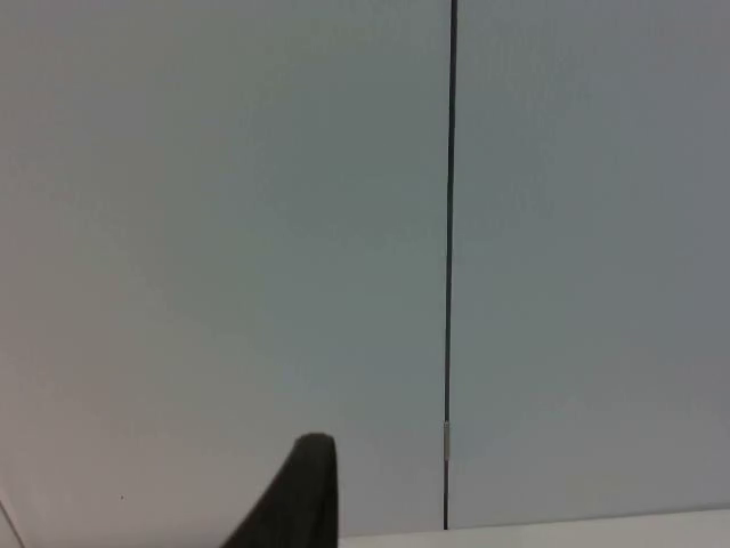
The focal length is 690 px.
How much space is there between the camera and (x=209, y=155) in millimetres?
446

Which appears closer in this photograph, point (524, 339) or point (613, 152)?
point (613, 152)

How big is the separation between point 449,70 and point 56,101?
238mm

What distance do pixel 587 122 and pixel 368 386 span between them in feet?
0.845

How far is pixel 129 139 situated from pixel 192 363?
0.182 metres

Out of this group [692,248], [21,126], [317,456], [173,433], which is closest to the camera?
[317,456]

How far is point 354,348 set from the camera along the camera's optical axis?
0.538 m

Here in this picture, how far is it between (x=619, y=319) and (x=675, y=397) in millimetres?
106

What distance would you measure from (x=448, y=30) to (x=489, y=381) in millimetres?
279

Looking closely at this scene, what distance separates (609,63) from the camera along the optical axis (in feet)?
1.385

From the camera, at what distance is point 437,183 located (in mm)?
462

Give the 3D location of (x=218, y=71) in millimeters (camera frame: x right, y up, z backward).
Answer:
(-86, 133, -416)

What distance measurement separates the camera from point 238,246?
48.3cm

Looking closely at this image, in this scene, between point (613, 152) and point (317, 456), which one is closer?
point (317, 456)

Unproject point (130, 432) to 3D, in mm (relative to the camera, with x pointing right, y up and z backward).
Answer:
(-192, -114, -578)

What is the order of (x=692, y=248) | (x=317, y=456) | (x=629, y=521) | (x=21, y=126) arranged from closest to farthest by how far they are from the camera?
(x=317, y=456) → (x=21, y=126) → (x=692, y=248) → (x=629, y=521)

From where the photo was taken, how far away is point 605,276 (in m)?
0.510

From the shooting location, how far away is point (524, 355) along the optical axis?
0.549m

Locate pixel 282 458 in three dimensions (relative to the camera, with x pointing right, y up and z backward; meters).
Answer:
(-0.071, -0.143, -0.604)

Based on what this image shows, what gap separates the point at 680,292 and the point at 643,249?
5.3cm

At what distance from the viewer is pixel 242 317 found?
1.700 feet

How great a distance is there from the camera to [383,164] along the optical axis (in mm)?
453

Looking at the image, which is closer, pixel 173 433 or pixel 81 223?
pixel 81 223
